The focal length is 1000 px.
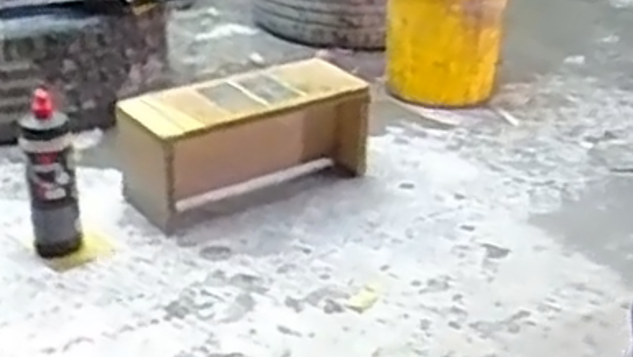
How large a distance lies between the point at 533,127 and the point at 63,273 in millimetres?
1083

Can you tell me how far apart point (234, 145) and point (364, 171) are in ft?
1.134

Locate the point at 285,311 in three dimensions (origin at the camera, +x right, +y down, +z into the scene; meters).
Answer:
(-0.048, 0.204, 1.534)

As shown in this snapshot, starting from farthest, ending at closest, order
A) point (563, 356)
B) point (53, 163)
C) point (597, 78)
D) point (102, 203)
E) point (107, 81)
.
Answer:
1. point (597, 78)
2. point (107, 81)
3. point (102, 203)
4. point (53, 163)
5. point (563, 356)

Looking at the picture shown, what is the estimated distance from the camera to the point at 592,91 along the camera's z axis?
2.430 metres

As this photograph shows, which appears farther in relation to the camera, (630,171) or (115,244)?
(630,171)

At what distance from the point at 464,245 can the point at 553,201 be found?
254mm

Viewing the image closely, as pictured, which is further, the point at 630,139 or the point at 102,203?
the point at 630,139

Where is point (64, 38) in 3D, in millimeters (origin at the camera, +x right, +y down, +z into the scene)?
(-510, -283, 2012)

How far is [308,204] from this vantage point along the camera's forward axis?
1842 millimetres

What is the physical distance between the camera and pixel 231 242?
1.711 meters

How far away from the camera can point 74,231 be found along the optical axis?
1.666 metres

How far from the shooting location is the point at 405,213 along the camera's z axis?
6.046 ft

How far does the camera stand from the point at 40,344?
144.4 cm

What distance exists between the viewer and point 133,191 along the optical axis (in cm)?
181.4

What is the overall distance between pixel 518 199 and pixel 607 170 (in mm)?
236

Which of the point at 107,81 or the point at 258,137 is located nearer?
the point at 258,137

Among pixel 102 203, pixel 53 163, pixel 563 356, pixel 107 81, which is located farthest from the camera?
pixel 107 81

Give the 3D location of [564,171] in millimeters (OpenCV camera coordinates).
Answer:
(494, -13, 2001)

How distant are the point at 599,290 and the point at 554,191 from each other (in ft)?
1.163

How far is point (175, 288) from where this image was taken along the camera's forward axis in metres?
1.587

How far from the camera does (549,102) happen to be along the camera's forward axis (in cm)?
233.8

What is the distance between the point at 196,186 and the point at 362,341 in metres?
0.467
